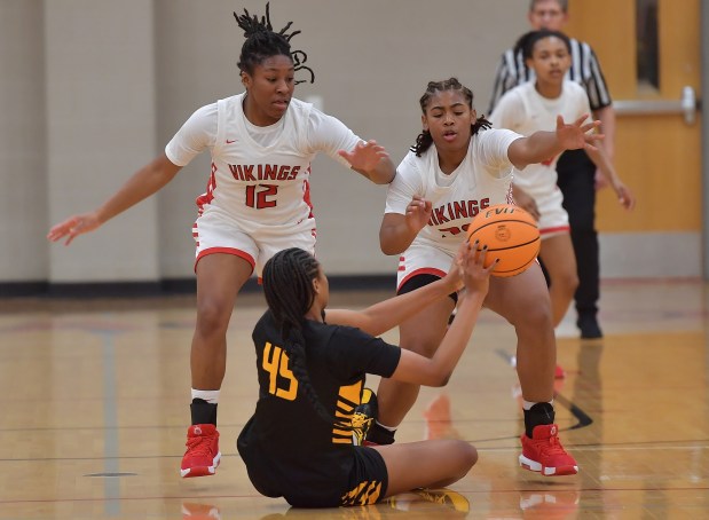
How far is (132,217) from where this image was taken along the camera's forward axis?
2417cm

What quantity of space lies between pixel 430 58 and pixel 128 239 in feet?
11.4

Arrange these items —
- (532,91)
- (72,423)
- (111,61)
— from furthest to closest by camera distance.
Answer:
(111,61) → (532,91) → (72,423)

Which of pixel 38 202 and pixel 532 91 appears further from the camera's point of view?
pixel 38 202

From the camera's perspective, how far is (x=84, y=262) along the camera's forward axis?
24.3 meters

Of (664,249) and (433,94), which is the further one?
(664,249)

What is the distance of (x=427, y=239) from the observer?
35.4 ft

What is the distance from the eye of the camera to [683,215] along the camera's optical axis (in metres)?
25.5

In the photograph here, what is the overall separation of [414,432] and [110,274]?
1242cm

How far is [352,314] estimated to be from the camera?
920cm

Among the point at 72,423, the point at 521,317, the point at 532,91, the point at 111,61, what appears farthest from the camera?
the point at 111,61

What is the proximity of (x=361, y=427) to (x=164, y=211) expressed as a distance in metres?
14.6

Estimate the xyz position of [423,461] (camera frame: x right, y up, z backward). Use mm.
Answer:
(254, -744, -9227)

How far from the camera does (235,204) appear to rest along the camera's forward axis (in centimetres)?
1098

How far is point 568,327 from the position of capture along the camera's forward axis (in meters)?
19.7

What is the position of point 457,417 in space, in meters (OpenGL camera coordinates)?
(0.54, -0.82, -12.97)

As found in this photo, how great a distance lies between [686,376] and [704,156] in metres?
10.6

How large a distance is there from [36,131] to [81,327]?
4380mm

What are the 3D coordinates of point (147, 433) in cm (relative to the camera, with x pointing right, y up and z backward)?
(-102, -86, -1228)

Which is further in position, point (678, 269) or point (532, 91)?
point (678, 269)

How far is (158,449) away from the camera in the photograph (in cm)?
1152

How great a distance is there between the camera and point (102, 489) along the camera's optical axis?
995cm

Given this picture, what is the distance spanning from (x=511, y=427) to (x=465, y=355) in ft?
15.2
